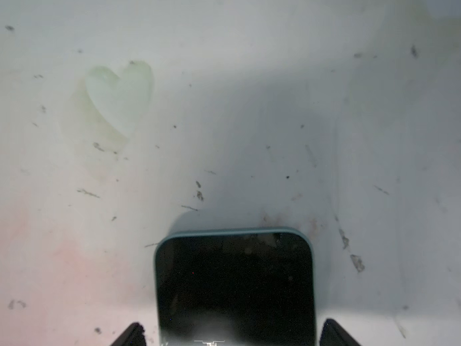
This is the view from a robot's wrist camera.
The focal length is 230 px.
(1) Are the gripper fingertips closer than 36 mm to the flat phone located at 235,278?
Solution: yes
